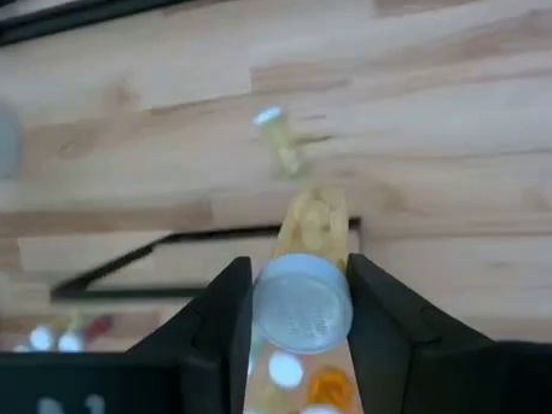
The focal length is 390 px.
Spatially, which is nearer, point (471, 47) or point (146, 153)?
point (471, 47)

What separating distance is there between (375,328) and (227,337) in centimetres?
3.0

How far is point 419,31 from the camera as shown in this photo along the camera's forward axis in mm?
342

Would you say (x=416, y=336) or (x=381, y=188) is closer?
(x=416, y=336)

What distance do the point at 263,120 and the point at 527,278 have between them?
0.274 metres

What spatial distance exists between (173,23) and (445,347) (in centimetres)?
40.5

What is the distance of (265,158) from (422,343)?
1.096 ft

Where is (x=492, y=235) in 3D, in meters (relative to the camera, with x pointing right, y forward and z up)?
(0.189, 0.355, -0.025)

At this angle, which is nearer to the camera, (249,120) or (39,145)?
(249,120)

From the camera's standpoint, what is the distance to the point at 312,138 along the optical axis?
14.76 inches

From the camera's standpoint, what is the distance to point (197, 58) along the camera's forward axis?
38.6cm

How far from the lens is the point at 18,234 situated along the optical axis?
47.0cm

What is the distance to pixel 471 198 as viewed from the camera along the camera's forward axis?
13.91 inches

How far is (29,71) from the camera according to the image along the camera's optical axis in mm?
428

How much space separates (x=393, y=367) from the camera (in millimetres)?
71

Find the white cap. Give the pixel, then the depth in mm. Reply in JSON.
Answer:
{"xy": [303, 304], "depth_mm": 92}

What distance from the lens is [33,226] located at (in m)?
0.463

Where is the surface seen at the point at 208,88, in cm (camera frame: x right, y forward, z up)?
(-6.8, 38.8, 11.8)
